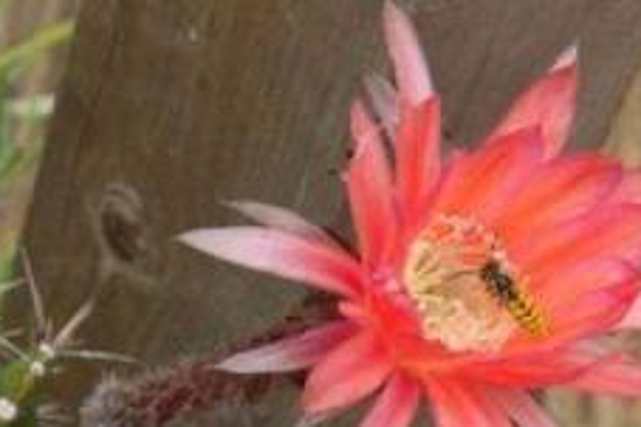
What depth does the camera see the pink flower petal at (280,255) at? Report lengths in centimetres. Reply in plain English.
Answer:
About 49.6 cm from the camera.
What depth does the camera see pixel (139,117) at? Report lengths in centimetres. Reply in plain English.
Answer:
It's about 59.1 cm away.
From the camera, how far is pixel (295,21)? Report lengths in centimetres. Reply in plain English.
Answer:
I'd say 55.4 cm.
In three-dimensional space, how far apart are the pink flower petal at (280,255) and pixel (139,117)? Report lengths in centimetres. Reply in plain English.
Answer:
I'd say 10.0 cm.
